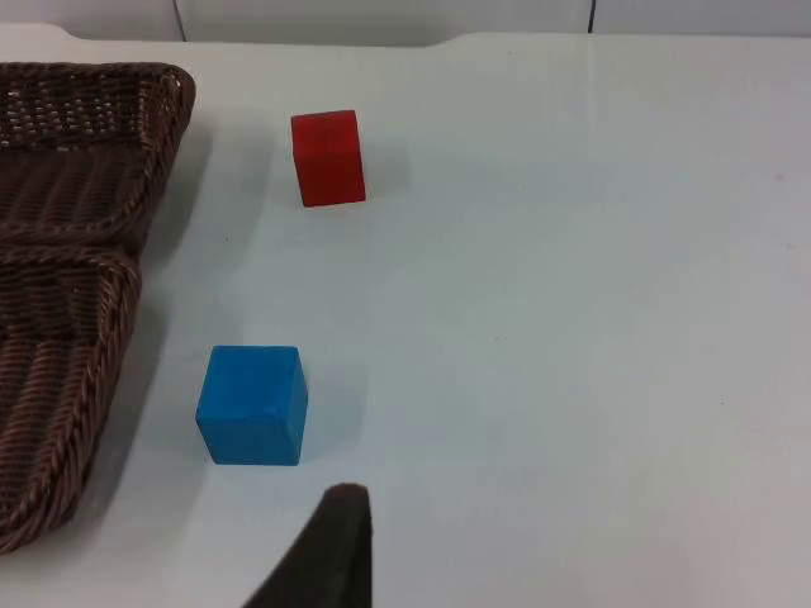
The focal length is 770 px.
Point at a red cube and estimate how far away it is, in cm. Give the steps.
Pixel: (325, 138)
Opposite edges: (322, 112), (332, 203)
Size in pixels = √((332 - 322)² + (203 - 112)²) = 92 px
True size ≈ 6.7 cm
Depth = focal length · true size / size in pixels = 770 · 6.7 / 92 = 56.1 cm
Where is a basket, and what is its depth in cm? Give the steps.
Pixel: (69, 298)
Opposite edges: (70, 247), (70, 516)
Size in pixels = 516 - 247 = 269 px
True size ≈ 16.0 cm
Depth = focal length · true size / size in pixels = 770 · 16.0 / 269 = 45.8 cm
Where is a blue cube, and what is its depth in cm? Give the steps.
Pixel: (251, 405)
Opposite edges: (250, 464), (253, 347)
Size in pixels = √((253 - 250)² + (464 - 347)²) = 117 px
True size ≈ 6.6 cm
Depth = focal length · true size / size in pixels = 770 · 6.6 / 117 = 43.4 cm
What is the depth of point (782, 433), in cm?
44.0
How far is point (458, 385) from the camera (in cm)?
47.2
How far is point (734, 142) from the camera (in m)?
0.612
